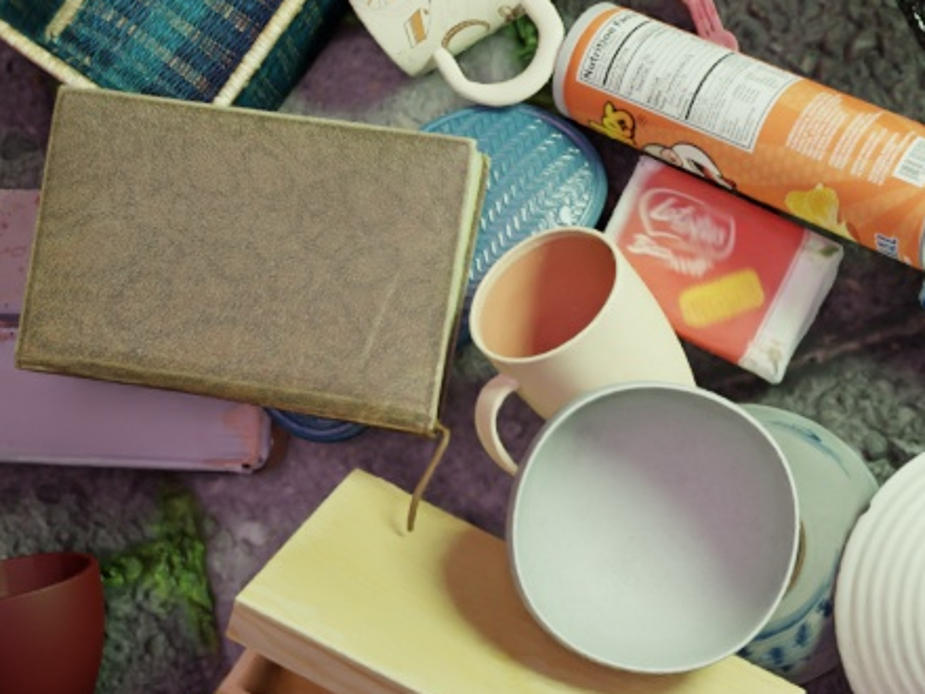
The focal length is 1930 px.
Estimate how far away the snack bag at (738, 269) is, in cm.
97.6
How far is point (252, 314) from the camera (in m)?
0.919
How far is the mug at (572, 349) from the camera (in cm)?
93.5
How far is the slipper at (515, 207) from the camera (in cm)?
98.1
